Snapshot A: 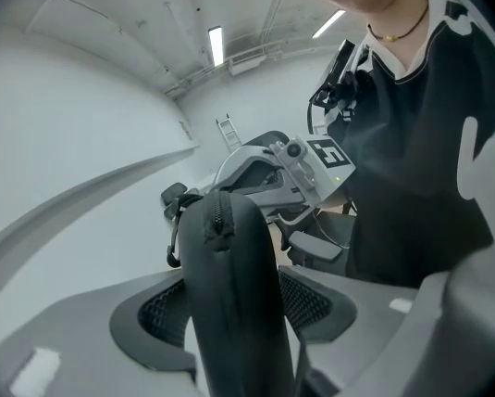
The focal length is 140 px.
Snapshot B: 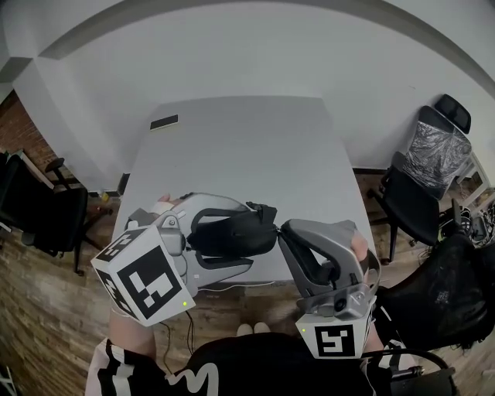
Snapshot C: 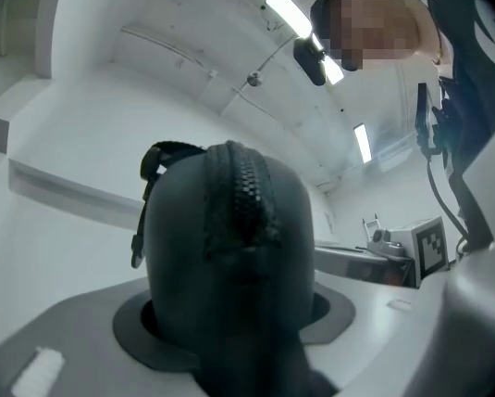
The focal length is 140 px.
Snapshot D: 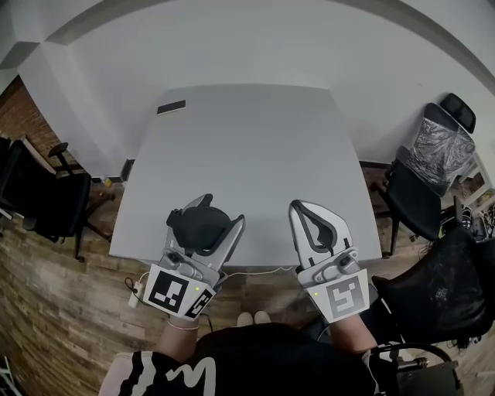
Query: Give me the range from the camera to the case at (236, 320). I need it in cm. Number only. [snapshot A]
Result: 7
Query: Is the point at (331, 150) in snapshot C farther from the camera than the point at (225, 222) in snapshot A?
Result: yep
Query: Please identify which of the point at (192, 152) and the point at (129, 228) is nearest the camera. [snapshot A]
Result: point at (129, 228)
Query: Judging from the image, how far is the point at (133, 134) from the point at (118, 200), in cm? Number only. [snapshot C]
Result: 59
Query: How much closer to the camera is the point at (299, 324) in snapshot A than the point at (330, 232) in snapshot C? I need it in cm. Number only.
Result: 287
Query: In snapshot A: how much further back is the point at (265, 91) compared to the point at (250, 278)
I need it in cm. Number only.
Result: 298
